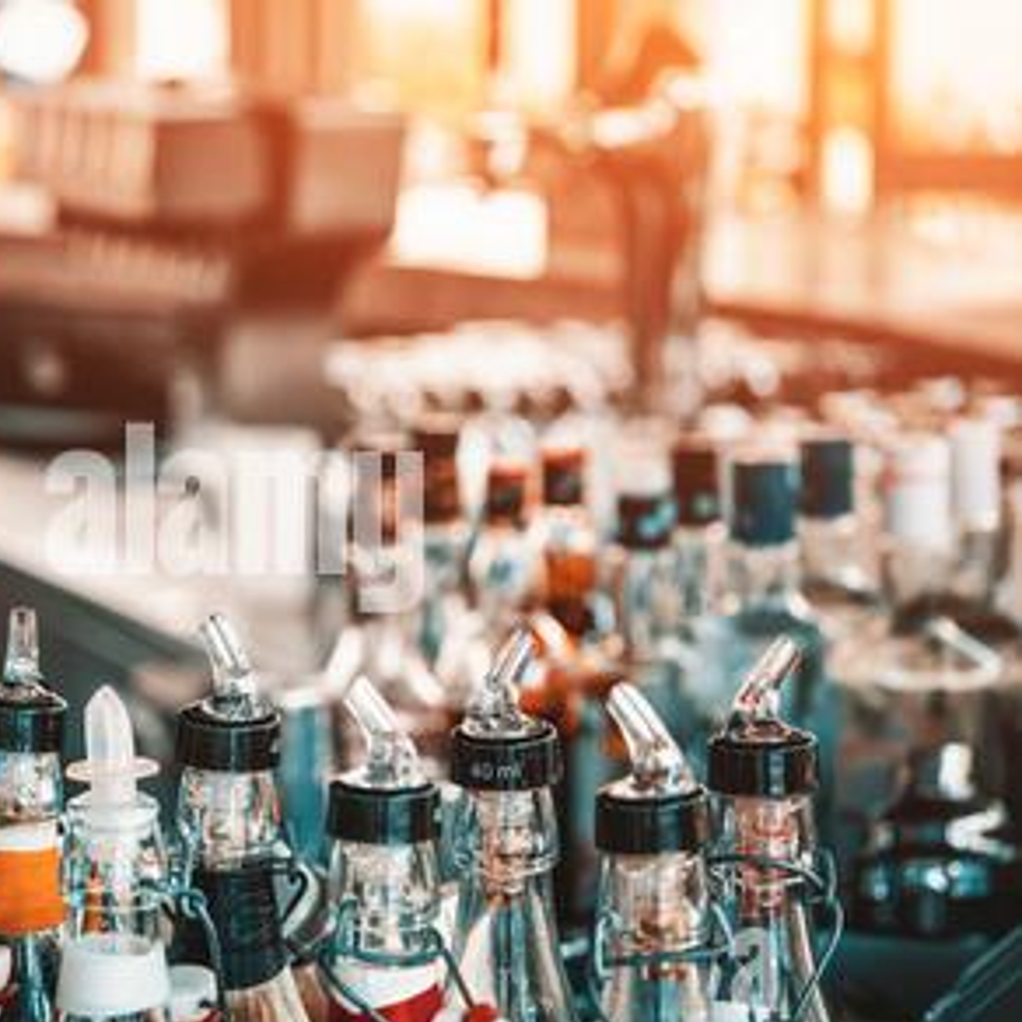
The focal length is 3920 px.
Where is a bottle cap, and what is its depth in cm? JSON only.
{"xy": [649, 789], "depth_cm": 142.7}
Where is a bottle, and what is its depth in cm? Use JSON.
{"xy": [239, 845], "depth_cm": 147.8}
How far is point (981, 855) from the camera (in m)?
1.97
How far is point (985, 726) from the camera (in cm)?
210.7
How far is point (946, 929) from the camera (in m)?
1.93
